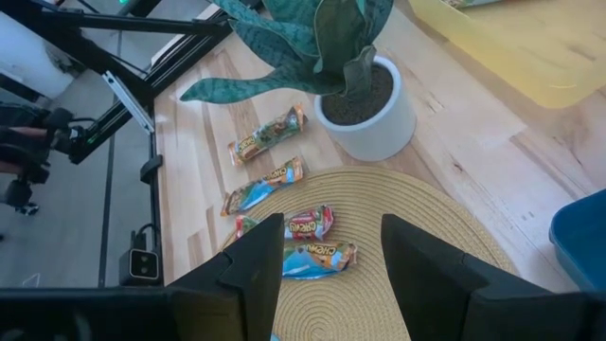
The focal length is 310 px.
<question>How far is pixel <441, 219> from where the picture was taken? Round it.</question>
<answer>roughly 30 centimeters</answer>
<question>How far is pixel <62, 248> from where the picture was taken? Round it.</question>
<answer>roughly 233 centimeters</answer>
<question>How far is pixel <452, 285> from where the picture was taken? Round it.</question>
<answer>roughly 6 centimeters</answer>
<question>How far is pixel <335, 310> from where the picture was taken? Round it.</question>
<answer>roughly 31 centimeters</answer>
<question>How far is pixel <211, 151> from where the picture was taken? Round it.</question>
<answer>roughly 52 centimeters</answer>
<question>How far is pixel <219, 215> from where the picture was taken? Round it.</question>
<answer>roughly 45 centimeters</answer>
